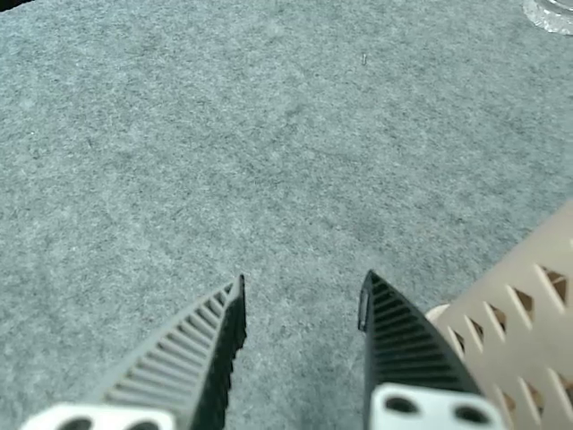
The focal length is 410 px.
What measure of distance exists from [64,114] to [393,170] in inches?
6.60

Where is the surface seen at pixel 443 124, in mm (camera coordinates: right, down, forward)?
(94, -49, 231)

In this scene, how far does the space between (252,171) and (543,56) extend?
0.222m

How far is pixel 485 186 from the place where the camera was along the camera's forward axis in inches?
8.45

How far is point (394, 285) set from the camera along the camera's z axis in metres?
0.184

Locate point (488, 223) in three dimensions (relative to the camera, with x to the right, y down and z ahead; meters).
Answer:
(0.106, 0.006, 0.205)

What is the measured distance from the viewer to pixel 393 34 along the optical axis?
0.261 meters

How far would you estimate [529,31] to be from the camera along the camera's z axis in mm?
285

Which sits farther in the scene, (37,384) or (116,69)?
(116,69)

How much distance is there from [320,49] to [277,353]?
0.177 m

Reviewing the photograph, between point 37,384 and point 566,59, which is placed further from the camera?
point 566,59

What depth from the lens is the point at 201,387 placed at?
3.34 inches

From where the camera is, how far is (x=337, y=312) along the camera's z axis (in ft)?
0.579

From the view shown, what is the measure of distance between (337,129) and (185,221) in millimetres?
95

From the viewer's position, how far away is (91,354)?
15.5 centimetres

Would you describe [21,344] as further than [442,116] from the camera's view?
No

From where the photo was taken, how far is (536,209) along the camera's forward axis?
0.212 m

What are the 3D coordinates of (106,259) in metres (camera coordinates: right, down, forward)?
(-0.072, 0.020, 0.172)

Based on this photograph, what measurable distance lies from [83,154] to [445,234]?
6.98 inches

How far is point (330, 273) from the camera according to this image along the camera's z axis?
0.184 meters
